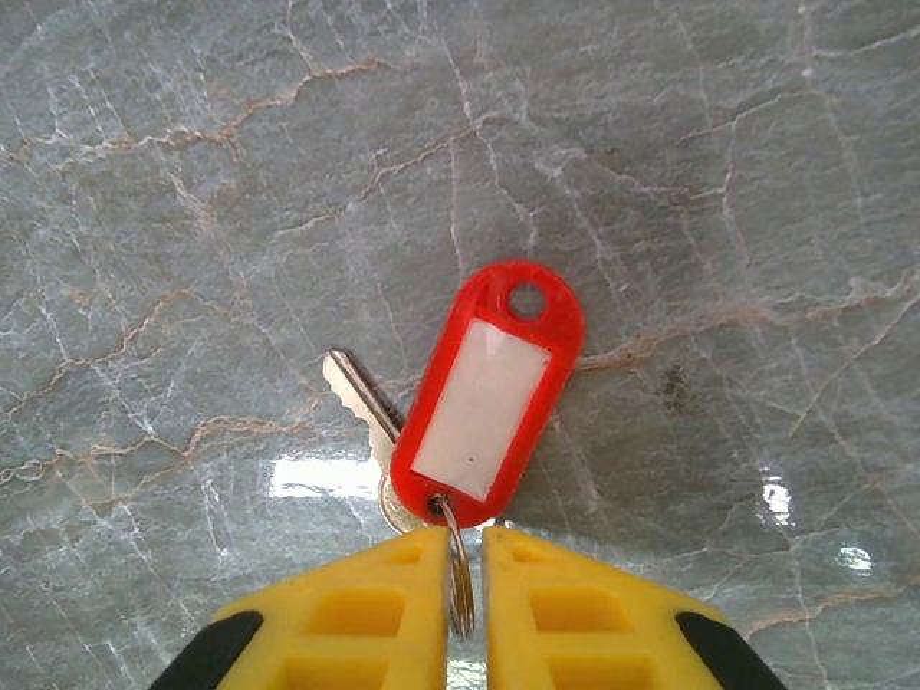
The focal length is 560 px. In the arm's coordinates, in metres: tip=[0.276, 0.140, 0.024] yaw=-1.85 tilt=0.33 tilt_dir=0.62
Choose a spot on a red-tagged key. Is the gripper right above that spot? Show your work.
Red-tagged key: at (486, 391)
Spot straight below the gripper: (477, 530)
Offset right in the picture ≈ 0.002 m
Offset up in the picture ≈ 0.027 m
Picture right, in the arm's axes = (cos(yaw), sin(yaw)) = (cos(-1.85), sin(-1.85)) = (-0.276, -0.961)
Picture up, in the arm's axes = (-sin(yaw), cos(yaw)) = (0.961, -0.276)
Move = offset right * picture right + offset up * picture up = 0.002 * (-0.276, -0.961) + 0.027 * (0.961, -0.276) = (0.025, -0.009) m
Goal = tip + move = (0.276, 0.140) + (0.025, -0.009) = (0.301, 0.131) m
Length of the move = sqrt(0.025^2 + (-0.009)^2) = 0.027 m
Lined up (within 0.02 m)? 0.027 >= 0.02, so no
